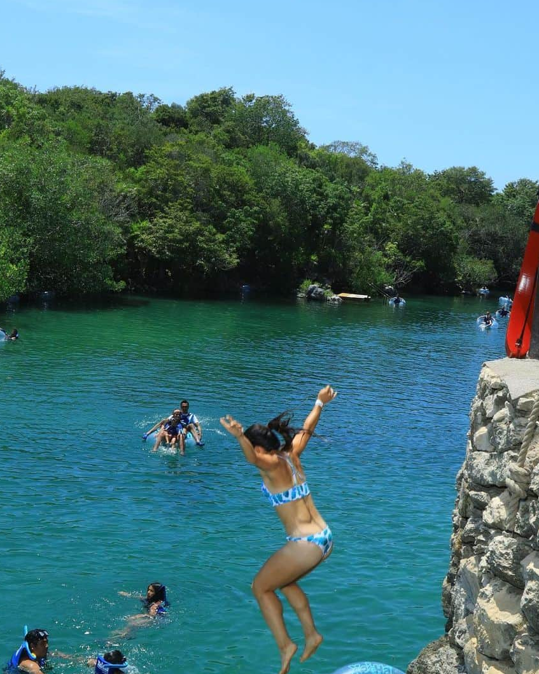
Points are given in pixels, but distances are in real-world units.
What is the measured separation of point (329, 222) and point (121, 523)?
188 ft

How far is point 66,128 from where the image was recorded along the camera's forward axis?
234 feet

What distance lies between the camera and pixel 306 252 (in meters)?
73.6

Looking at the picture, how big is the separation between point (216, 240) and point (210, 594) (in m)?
50.2

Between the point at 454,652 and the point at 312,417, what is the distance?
2.64 meters

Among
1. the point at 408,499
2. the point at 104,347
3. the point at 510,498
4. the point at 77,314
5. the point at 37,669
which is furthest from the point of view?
the point at 77,314

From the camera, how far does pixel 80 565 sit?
15027mm

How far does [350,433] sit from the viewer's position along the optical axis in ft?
85.1

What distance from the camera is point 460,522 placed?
779 cm

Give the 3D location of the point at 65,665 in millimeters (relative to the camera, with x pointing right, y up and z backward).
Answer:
(-2864, -4602, -11883)

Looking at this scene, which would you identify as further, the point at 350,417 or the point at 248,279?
the point at 248,279

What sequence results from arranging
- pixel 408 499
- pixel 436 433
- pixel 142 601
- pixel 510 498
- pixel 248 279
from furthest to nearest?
pixel 248 279, pixel 436 433, pixel 408 499, pixel 142 601, pixel 510 498

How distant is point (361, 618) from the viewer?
1364cm

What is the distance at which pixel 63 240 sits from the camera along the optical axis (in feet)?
167

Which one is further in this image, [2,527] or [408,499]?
[408,499]

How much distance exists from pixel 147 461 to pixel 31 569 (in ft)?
23.3

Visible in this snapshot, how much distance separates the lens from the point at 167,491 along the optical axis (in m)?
19.6

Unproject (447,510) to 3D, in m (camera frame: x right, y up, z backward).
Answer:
(3.94, -3.82, -18.97)

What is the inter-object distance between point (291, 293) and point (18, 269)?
101ft

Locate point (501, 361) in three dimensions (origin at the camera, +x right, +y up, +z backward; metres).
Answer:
(2.13, -0.23, -7.95)

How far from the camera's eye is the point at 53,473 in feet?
65.9

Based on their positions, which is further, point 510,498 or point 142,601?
point 142,601

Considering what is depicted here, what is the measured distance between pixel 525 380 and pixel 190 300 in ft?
185
